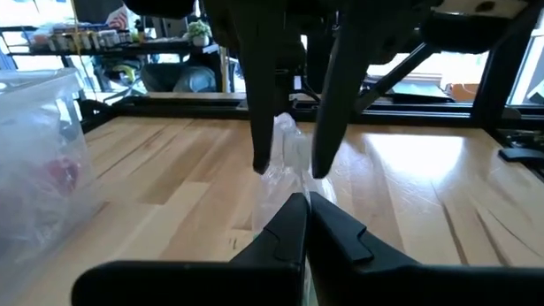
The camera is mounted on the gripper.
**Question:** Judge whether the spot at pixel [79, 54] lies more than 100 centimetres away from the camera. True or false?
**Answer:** True

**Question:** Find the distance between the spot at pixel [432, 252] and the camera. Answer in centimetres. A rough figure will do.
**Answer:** About 26 centimetres

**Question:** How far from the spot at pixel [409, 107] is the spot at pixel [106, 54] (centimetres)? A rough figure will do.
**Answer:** About 210 centimetres

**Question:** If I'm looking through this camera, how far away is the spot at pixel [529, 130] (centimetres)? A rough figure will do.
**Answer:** About 47 centimetres

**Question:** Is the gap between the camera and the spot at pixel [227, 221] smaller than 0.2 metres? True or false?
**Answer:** False

